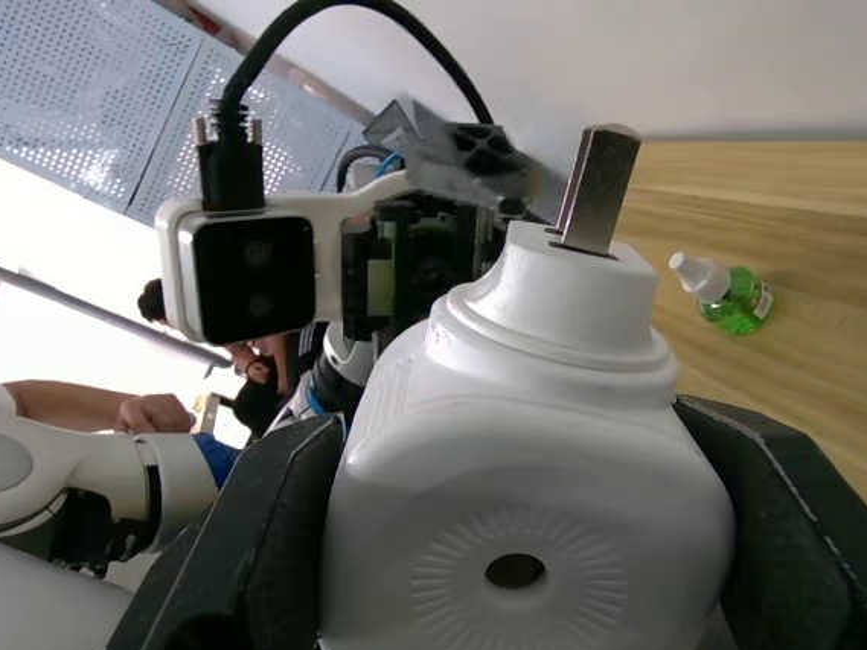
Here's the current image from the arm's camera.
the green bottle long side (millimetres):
77
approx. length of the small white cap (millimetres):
43
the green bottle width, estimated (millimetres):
38
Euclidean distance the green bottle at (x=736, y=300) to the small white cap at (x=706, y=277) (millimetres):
27
